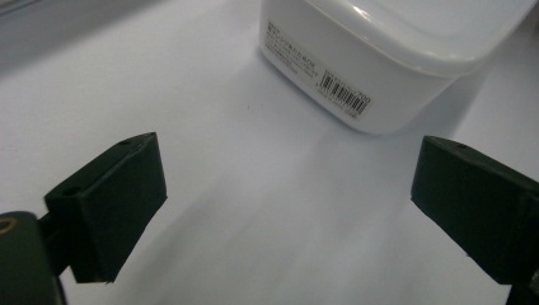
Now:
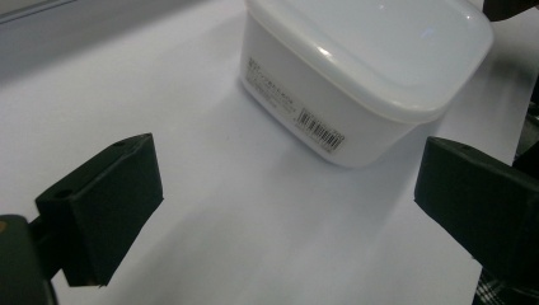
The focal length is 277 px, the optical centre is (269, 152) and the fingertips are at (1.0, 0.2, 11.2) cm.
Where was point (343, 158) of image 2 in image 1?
[370, 123]
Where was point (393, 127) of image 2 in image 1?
[429, 83]
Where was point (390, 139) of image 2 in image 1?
[423, 97]
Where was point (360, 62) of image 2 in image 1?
[389, 13]
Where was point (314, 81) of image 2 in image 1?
[337, 39]
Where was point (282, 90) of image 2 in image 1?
[303, 53]
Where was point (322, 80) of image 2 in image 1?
[346, 37]
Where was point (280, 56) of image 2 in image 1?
[300, 16]
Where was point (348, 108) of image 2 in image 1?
[375, 65]
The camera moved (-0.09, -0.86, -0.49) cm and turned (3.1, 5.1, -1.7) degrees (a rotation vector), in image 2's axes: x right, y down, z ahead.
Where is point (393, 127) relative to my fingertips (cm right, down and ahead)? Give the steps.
Same point in image 1: (429, 83)
Lens distortion: small
Corrected for the turn = (429, 83) rotated by (-3.1, -5.1, 1.7) degrees = (398, 106)
Parallax in y = 106 − 127 = -21 px
Pixels from centre = 106 − 152 = -46 px
Depth = (focal length × move down − pixels from centre × move ahead) ÷ parallax = (277 × (-0.86) − (-46) × (-0.49)) ÷ (-21) = (-238.22 − 22.54) ÷ (-21) = -260.76 ÷ (-21) = 12.4 cm
Right of the camera = (x − centre x) × depth ÷ focal length = (393 − 269) × 12.4 ÷ 277 = 5.6 cm
Down from the camera = (y − centre y) × depth ÷ focal length = (127 − 152) × 12.4 ÷ 277 = -1.1 cm
From the fingertips = (right, down, depth) − fingertips = (5.6, -1.1, 12.4) − (1.0, 0.2, 11.2) = (4.6, -1.3, 1.2) cm
Between the fingers? no
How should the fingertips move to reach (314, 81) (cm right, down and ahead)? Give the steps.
Same point in image 1: (337, 39)
Lens distortion: small
Corrected for the turn = (337, 39) rotated by (-3.1, -5.1, 1.7) degrees = (313, 60)
Parallax in y = 60 − 81 = -21 px
Pixels from centre = 60 − 152 = -92 px
Depth = (focal length × move down − pixels from centre × move ahead) ÷ parallax = (277 × (-0.86) − (-92) × (-0.49)) ÷ (-21) = (-238.22 − 45.08) ÷ (-21) = -283.3 ÷ (-21) = 13.5 cm
Right of the camera = (x − centre x) × depth ÷ focal length = (314 − 269) × 13.5 ÷ 277 = 2.2 cm
Down from the camera = (y − centre y) × depth ÷ focal length = (81 − 152) × 13.5 ÷ 277 = -3.5 cm
From the fingertips = (right, down, depth) − fingertips = (2.2, -3.5, 13.5) − (1.0, 0.2, 11.2) = (1.2, -3.7, 2.3) cm
Between the fingers? no
